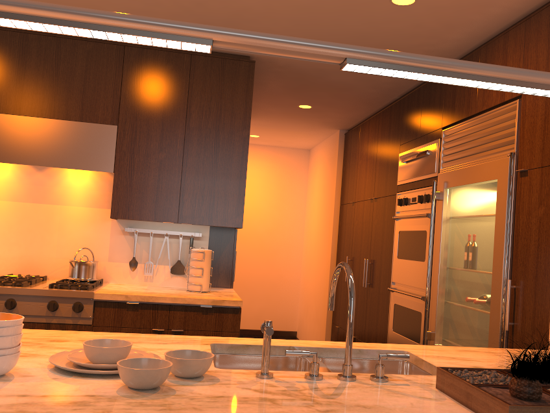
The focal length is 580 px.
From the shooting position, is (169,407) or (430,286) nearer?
(169,407)

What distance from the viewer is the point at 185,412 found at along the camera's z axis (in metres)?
1.27

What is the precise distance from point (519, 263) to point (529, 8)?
1.31 metres

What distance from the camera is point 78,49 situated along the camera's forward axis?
12.8 ft

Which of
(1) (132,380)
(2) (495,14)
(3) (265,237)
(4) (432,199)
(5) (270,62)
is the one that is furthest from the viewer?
(3) (265,237)

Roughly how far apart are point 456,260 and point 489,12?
1439 millimetres

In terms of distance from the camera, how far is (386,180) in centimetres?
492

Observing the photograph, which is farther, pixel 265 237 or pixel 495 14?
pixel 265 237

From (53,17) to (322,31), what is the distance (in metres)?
2.24

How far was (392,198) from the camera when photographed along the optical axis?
4724mm

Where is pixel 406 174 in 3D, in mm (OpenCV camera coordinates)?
(1019, -248, 4408)

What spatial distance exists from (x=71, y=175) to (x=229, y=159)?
3.75 ft

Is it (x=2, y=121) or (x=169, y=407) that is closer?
(x=169, y=407)

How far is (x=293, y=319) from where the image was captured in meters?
7.88

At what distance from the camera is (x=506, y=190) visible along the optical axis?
296 cm

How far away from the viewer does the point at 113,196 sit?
12.7ft

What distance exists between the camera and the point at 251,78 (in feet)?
13.3

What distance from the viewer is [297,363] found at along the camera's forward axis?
7.08 feet

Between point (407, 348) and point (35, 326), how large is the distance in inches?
89.6

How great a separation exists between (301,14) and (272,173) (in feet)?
15.4

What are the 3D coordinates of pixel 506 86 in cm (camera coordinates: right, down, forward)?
(71, -37, 175)

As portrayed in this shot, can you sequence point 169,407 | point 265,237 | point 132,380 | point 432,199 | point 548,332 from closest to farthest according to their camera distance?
point 169,407 < point 132,380 < point 548,332 < point 432,199 < point 265,237

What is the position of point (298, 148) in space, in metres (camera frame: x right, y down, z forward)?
(0.33, -0.80, 7.95)
